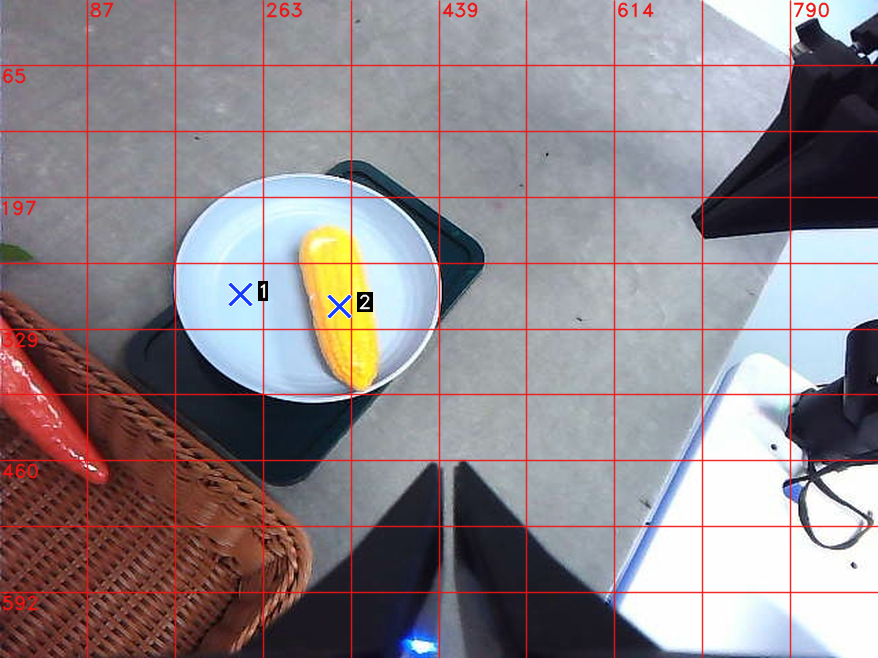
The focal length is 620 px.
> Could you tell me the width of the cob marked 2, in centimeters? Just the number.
4.7
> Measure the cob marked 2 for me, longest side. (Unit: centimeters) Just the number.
13.8
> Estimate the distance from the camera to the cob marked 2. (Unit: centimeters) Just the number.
46.8
